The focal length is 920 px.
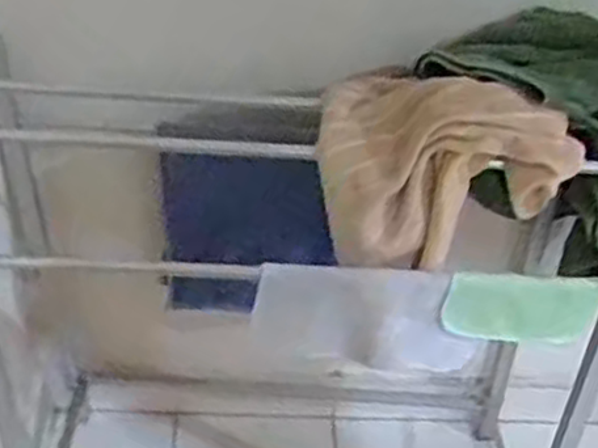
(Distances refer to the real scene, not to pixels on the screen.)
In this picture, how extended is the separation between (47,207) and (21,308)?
0.756 feet

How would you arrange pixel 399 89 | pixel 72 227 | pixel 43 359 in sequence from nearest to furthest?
pixel 399 89
pixel 72 227
pixel 43 359

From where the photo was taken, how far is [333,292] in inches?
44.25

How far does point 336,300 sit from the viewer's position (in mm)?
1135

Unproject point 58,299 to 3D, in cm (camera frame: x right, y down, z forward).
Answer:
(-42.8, 13.4, 163.8)

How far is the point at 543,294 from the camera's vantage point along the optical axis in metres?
1.12

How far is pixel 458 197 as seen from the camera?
1.14m

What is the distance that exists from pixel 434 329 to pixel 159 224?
1.599 ft

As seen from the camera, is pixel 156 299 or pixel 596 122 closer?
pixel 596 122

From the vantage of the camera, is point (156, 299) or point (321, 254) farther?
point (156, 299)

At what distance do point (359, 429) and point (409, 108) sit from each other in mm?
958

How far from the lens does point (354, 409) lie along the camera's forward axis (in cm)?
180.8

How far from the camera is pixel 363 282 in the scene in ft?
3.63

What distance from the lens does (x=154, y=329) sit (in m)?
1.70

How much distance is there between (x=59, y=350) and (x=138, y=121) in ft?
2.02

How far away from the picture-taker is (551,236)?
1.43m

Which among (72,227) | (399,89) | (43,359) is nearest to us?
(399,89)

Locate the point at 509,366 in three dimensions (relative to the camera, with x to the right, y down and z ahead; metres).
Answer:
(0.401, 0.271, 1.745)

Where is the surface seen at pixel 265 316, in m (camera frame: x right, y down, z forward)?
(-0.043, 0.117, 1.169)

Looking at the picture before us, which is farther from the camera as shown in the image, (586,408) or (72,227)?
(586,408)

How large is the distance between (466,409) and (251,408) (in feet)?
1.40

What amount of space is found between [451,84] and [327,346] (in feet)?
1.27

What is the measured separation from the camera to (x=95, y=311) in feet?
5.44
